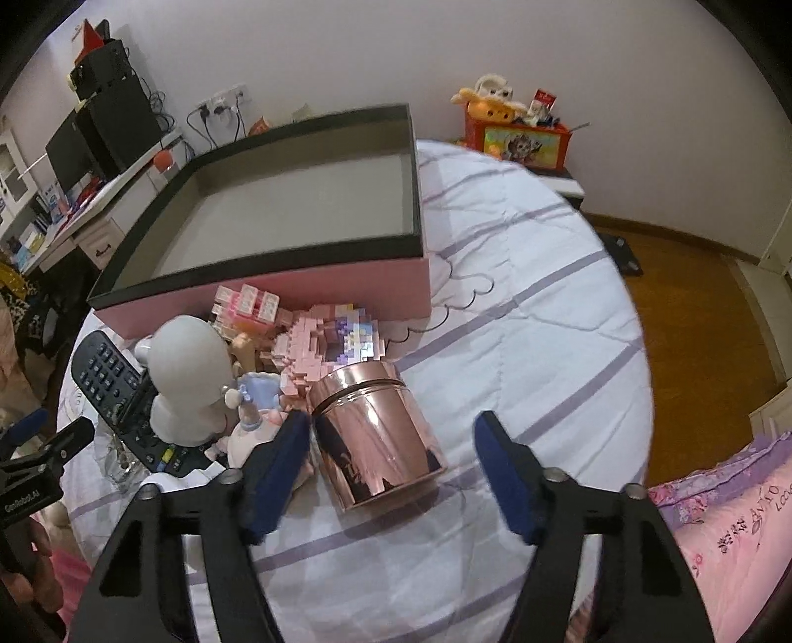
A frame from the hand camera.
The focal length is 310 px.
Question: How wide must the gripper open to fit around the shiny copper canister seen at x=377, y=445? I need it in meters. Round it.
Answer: The breadth of the shiny copper canister seen at x=377, y=445 is about 0.04 m.

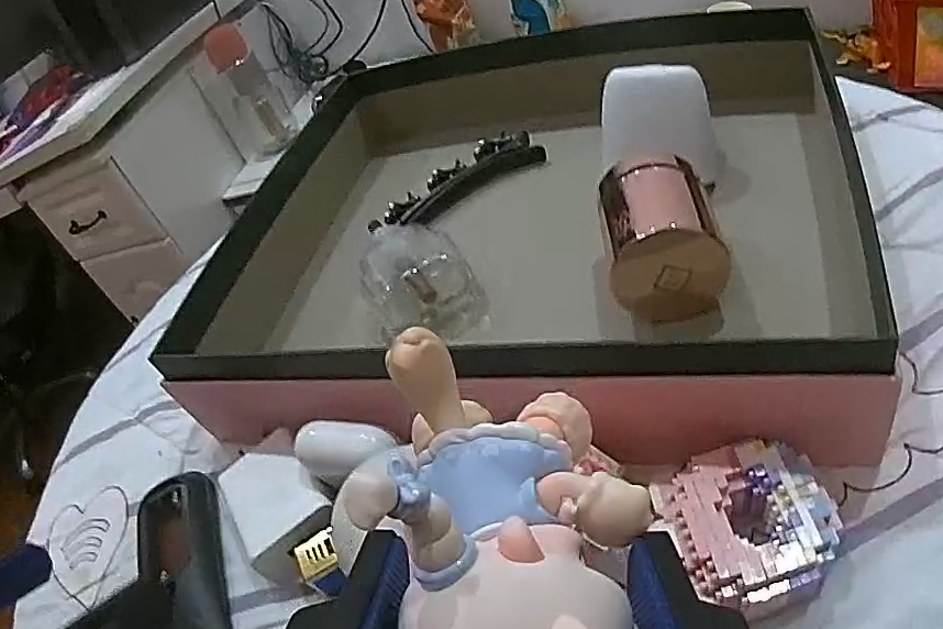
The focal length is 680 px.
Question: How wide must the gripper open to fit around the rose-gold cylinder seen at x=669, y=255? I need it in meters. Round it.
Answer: The breadth of the rose-gold cylinder seen at x=669, y=255 is about 0.04 m.

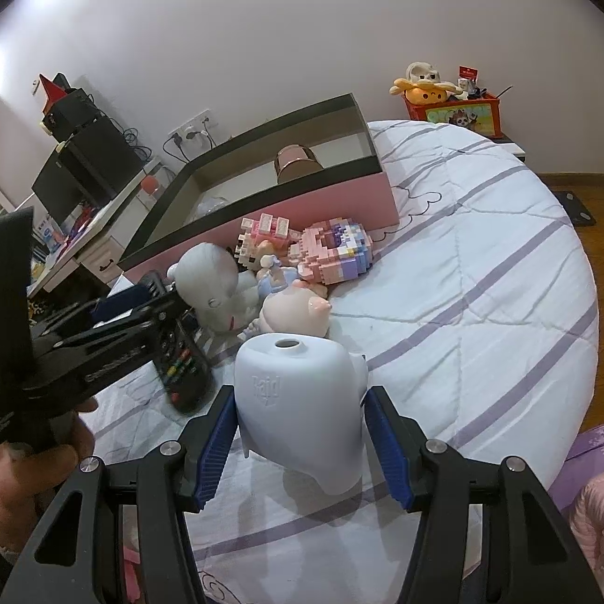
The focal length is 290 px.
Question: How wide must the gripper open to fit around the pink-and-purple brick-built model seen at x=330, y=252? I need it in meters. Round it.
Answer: The breadth of the pink-and-purple brick-built model seen at x=330, y=252 is about 0.06 m.

